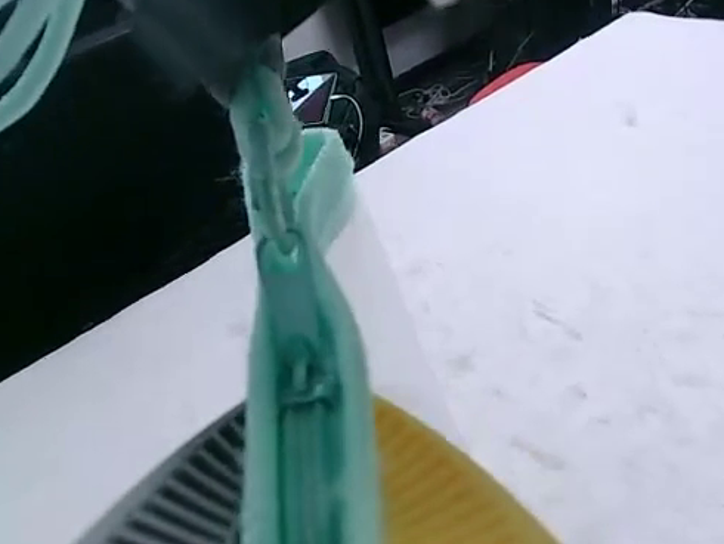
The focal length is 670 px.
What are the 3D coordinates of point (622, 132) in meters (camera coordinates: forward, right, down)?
(0.548, 0.213, -0.114)

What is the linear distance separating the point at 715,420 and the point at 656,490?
4.8cm

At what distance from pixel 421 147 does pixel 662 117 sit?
20.0 cm

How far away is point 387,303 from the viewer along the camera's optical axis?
1.457ft

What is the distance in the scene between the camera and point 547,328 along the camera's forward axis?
39.0 centimetres

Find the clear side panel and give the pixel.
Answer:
(376, 293)

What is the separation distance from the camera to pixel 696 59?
0.62 meters

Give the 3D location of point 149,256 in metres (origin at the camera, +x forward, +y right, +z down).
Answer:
(0.758, -0.242, -0.018)

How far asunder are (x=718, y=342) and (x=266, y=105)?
0.32 meters

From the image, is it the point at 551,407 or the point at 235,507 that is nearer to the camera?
the point at 235,507

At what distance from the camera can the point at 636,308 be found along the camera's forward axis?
38.6cm

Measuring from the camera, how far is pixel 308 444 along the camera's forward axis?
0.11m

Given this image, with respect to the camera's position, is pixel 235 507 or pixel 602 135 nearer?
pixel 235 507

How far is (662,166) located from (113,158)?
0.50 metres

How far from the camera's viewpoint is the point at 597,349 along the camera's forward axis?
1.207 feet

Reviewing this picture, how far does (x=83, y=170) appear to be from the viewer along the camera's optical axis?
2.185 feet

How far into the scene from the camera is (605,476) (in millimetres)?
306

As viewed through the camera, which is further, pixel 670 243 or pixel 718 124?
pixel 718 124
